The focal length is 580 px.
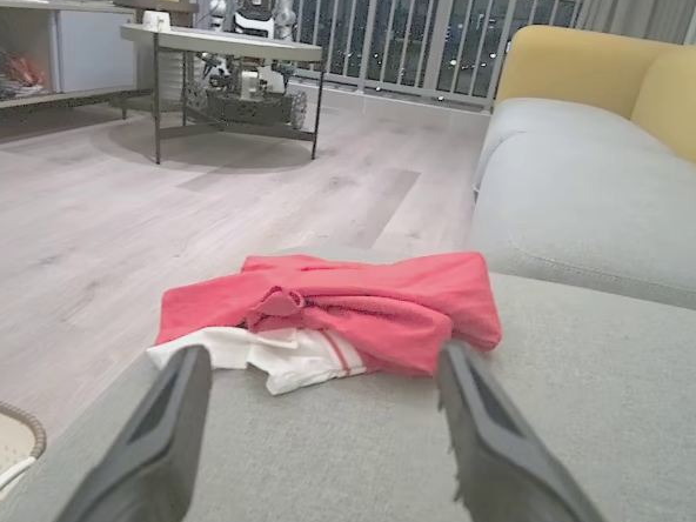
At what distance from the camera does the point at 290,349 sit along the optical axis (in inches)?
14.62

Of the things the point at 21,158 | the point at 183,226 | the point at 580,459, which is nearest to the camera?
the point at 580,459

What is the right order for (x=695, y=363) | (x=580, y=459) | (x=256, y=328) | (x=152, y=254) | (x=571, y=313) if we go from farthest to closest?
1. (x=152, y=254)
2. (x=571, y=313)
3. (x=695, y=363)
4. (x=256, y=328)
5. (x=580, y=459)

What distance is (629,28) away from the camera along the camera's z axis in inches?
126.40

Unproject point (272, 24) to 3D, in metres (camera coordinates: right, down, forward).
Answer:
(-0.360, -1.109, 2.707)

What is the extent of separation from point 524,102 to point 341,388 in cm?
226.8

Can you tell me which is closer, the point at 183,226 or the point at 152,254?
the point at 152,254

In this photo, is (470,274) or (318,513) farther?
(470,274)

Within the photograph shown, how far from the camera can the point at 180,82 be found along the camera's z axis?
107.45 inches

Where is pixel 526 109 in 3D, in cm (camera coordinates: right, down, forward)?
(64.2, -54.8, 214.6)

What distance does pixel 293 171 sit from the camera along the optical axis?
2.221 metres

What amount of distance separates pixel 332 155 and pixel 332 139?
0.347m

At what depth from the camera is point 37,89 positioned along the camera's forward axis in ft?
7.033

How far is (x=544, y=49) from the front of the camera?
260.6 cm

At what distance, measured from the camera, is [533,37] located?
263.5 centimetres

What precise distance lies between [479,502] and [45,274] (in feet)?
4.351

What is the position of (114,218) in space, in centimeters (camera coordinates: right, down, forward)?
(-64.4, -11.7, 156.1)

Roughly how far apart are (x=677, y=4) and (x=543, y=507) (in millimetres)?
3737

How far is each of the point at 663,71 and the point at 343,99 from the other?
6.353ft

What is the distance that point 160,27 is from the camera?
1.965 meters

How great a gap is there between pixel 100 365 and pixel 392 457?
79.8 centimetres

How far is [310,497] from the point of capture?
0.287 m

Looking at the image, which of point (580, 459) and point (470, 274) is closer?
point (580, 459)
